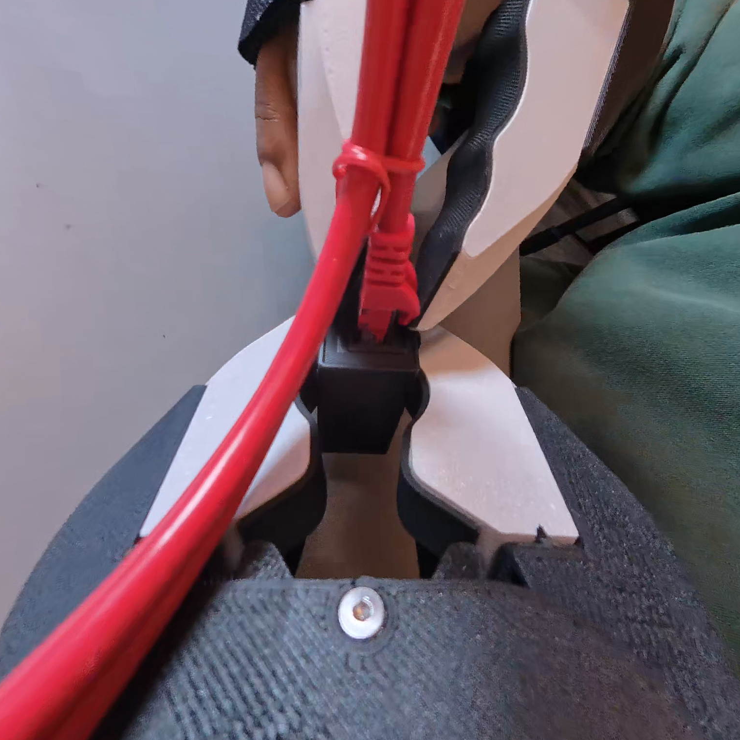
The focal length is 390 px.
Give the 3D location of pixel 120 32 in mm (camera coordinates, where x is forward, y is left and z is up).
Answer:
(143, 98, 132)

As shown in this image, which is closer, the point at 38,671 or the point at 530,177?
the point at 38,671

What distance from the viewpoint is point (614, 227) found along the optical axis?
58.3 centimetres

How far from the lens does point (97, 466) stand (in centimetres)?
11.7

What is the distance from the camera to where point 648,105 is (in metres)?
0.293

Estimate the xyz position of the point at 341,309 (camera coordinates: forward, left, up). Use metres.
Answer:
(0.097, 0.007, 0.016)

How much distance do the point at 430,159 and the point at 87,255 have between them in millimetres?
208

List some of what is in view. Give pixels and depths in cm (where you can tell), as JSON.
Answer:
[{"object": "red ethernet plug", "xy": [387, 282], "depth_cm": 8.1}, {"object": "red tie", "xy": [361, 165]}, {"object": "small black switch", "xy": [364, 409], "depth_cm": 10.5}]

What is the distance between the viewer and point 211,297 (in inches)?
5.80

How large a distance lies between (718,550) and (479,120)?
0.687ft

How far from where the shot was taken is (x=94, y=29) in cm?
13.6

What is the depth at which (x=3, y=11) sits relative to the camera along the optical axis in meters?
0.120

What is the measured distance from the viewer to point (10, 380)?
0.108 metres

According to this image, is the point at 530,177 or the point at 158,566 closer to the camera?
the point at 158,566

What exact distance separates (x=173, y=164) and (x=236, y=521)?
0.472ft

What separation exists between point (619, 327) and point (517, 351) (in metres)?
0.060

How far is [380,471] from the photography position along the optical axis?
0.602 ft

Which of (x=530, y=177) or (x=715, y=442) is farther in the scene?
(x=715, y=442)
